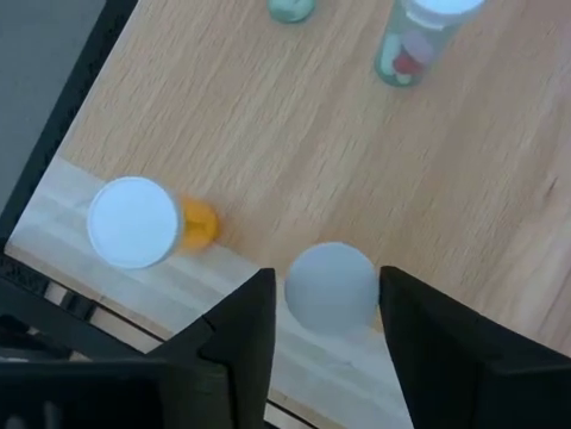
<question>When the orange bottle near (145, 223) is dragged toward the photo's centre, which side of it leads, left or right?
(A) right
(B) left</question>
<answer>(A) right</answer>
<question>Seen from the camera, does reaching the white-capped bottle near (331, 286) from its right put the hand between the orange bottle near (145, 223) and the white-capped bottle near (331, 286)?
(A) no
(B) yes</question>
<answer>(A) no</answer>
